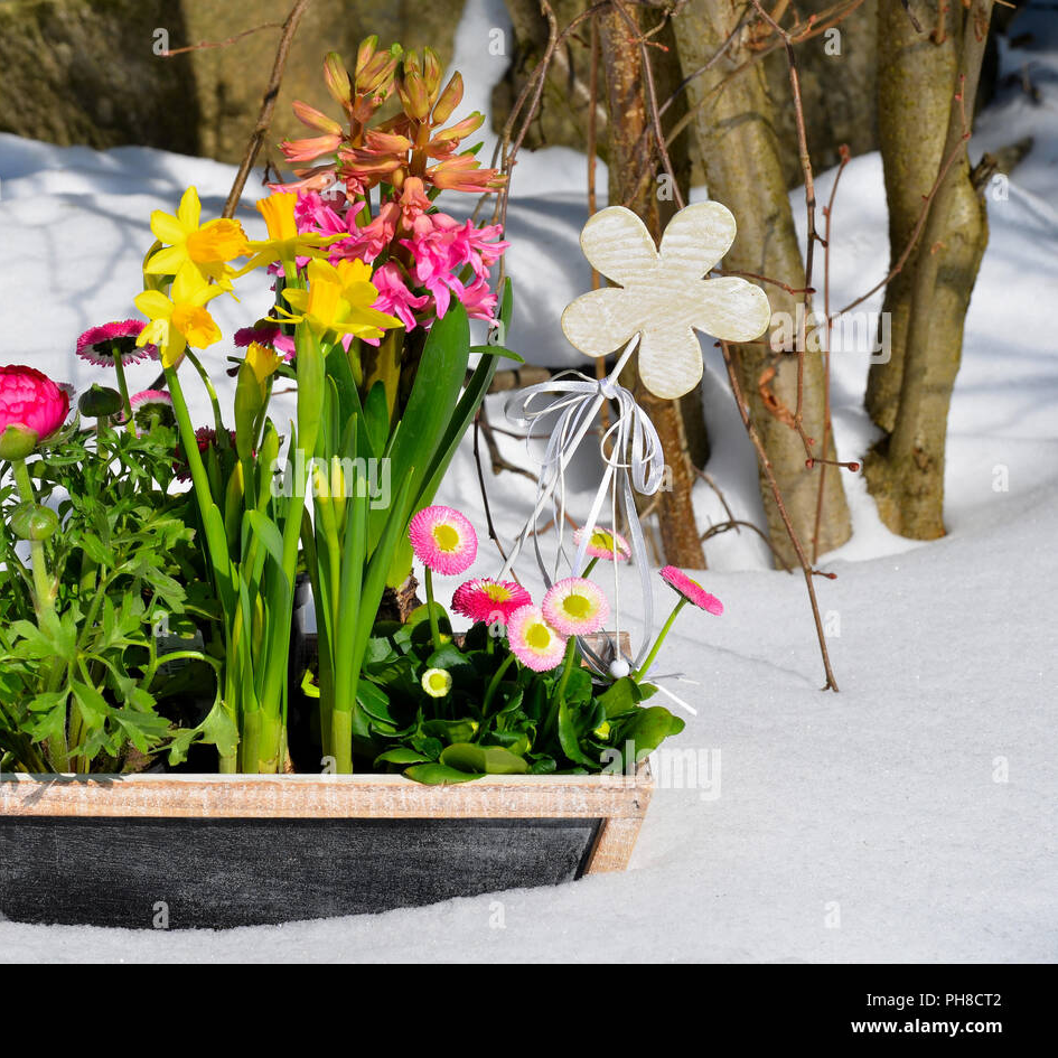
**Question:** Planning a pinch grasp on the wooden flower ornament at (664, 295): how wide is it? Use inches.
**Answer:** approx. 4.0 inches

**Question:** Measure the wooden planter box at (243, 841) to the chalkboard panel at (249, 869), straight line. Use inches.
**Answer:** approx. 0.7 inches

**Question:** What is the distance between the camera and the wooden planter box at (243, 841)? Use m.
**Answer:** approx. 1.024 meters

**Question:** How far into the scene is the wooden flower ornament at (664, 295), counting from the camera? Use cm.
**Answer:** approx. 102.0 centimeters

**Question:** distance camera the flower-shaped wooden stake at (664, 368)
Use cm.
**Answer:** approx. 102.8 centimeters

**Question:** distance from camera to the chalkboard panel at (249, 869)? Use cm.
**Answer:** approx. 103.2 centimeters

